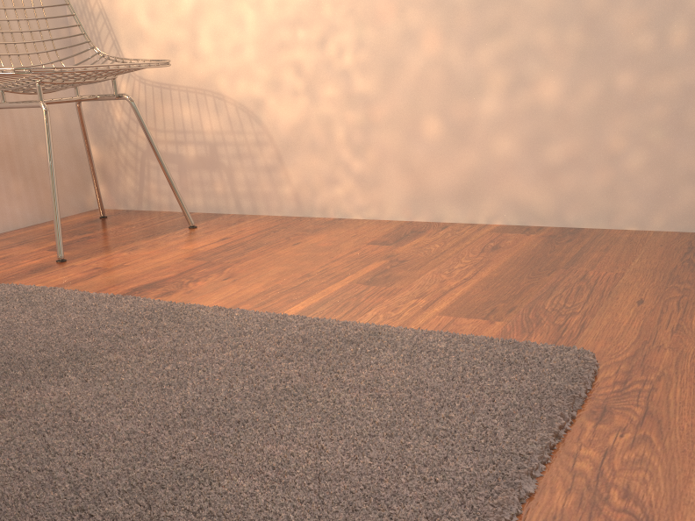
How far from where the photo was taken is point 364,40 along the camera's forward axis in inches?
84.8

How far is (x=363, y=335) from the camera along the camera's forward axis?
1.21m

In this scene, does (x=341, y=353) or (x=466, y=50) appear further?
(x=466, y=50)

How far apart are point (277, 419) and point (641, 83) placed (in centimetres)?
134

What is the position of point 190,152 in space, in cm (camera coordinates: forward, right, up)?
(251, -50, 34)

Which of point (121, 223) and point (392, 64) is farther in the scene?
point (121, 223)

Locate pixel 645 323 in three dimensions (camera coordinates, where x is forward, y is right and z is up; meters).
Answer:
(1.27, 0.48, -0.10)

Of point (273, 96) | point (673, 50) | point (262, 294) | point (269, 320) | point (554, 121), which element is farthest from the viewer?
point (273, 96)

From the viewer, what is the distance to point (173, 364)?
1129 millimetres

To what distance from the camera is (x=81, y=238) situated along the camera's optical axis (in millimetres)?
2243

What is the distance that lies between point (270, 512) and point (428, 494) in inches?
6.2

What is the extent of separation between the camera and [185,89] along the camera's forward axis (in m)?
2.46

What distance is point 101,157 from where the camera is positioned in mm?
2693

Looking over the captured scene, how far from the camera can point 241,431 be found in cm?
90

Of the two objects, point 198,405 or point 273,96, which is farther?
point 273,96

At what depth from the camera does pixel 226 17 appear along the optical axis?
2.33 metres

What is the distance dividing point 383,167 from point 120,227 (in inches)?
32.5

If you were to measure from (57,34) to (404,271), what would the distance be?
1.59m

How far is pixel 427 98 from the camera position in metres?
2.11

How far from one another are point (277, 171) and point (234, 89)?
0.90 feet

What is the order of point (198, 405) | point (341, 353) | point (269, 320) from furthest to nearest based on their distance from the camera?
point (269, 320)
point (341, 353)
point (198, 405)

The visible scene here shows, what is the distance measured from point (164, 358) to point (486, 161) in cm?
118

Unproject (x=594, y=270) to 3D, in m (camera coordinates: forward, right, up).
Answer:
(1.60, 0.50, -0.02)
